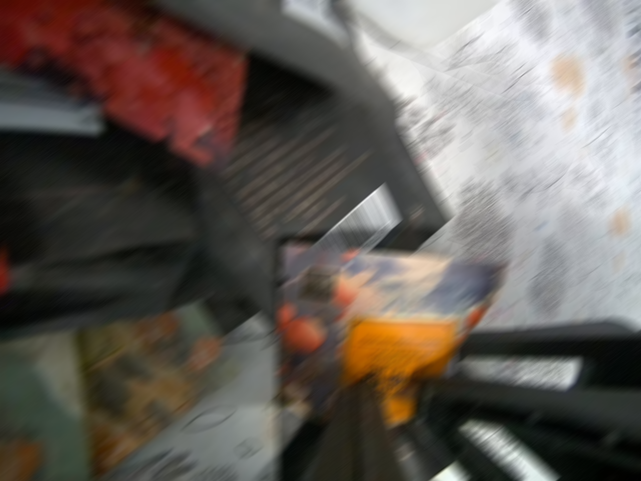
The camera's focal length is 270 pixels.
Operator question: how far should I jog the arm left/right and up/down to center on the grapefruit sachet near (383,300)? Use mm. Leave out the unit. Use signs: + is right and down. [10, -36]
